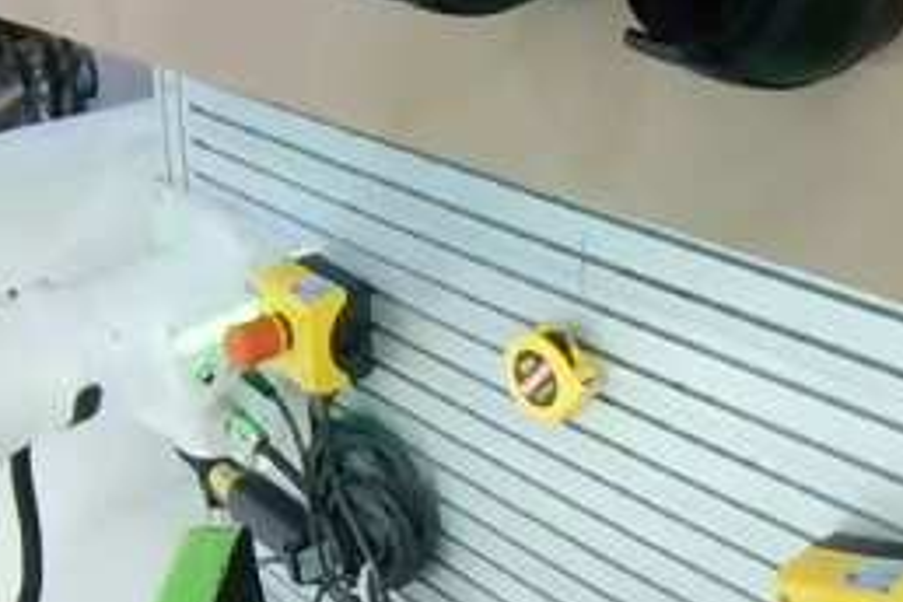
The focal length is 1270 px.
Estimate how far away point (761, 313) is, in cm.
68.0
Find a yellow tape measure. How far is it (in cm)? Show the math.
Pixel: (554, 379)
Edge pixels: (516, 341), (583, 408)
Size in pixels = √((583 - 516)² + (408 - 341)²) = 95 px
Physical size ≈ 6.2 cm
Depth = focal length × physical size / size in pixels = 1270 × 6.2 / 95 = 82.9 cm
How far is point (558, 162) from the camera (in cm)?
55.9
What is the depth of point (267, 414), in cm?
100.0
